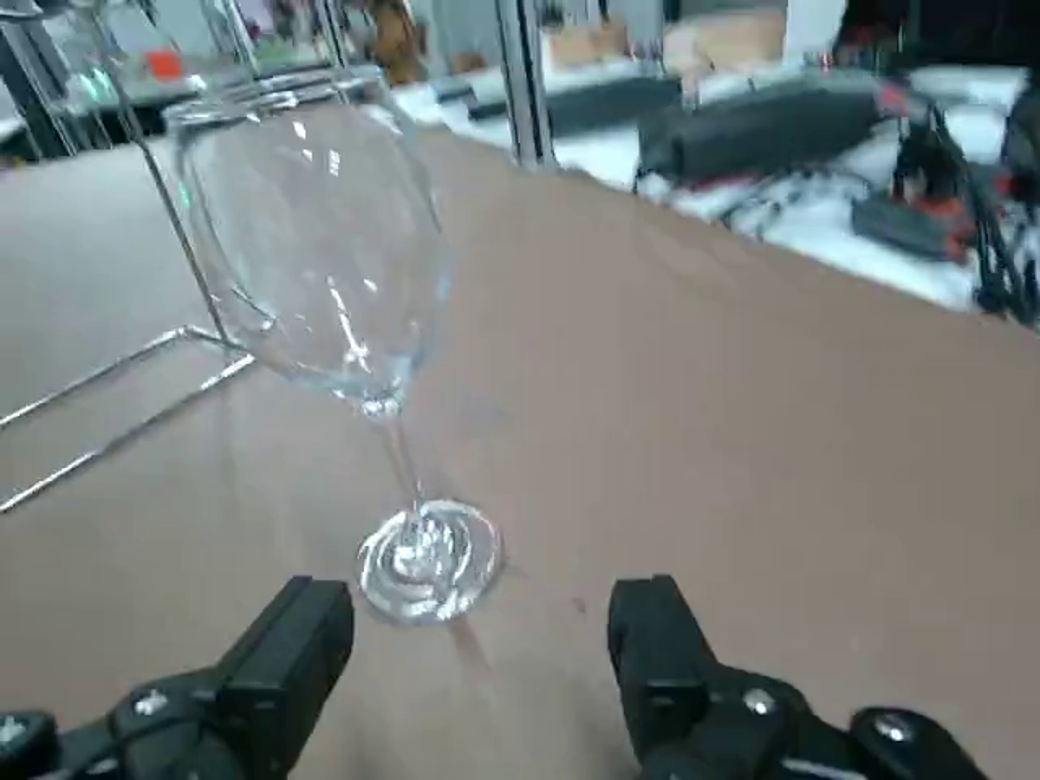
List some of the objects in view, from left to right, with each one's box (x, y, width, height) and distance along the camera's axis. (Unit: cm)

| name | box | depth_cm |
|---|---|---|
| orange plastic object | [145, 50, 39, 30] | 446.8 |
| clear wine glass | [166, 68, 336, 556] | 18.4 |
| cardboard box | [543, 23, 86, 49] | 156.4 |
| cardboard box | [663, 10, 123, 81] | 126.8 |
| black cable | [712, 164, 166, 65] | 59.7 |
| black cable | [754, 166, 124, 74] | 59.2 |
| black cable | [930, 106, 107, 219] | 40.2 |
| black cable | [939, 99, 70, 23] | 77.5 |

